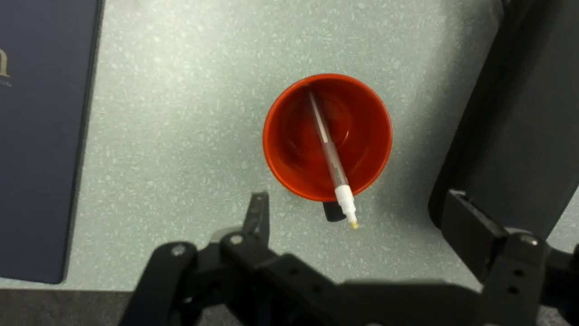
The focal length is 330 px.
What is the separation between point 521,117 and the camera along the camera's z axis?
26.2cm

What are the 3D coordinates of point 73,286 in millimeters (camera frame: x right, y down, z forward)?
(-225, 126, 343)

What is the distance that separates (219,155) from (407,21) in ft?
0.684

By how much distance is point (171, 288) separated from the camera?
0.091 m

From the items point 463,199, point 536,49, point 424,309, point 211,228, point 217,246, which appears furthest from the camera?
point 211,228

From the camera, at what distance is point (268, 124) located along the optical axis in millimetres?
223

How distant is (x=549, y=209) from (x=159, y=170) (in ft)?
1.141

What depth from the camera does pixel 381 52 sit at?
0.297 metres

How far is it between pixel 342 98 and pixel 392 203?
126mm

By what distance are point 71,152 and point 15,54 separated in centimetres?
9.1

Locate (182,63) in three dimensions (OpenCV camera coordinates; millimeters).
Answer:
(-96, -90, 295)

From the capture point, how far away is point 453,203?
15.1cm

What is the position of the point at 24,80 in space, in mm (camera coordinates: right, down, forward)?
(-228, -72, 285)

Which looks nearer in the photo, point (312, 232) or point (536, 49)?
point (536, 49)

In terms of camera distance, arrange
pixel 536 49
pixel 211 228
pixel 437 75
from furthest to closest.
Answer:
pixel 211 228, pixel 437 75, pixel 536 49

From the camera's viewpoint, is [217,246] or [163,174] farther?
[163,174]

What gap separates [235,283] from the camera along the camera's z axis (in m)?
0.116

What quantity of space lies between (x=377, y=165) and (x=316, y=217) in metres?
0.115

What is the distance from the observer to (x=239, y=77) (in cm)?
30.0

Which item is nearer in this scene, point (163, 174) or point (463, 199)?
point (463, 199)

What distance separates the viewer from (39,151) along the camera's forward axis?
0.302 m

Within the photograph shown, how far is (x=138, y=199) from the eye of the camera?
0.324 meters

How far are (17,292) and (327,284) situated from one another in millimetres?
1491
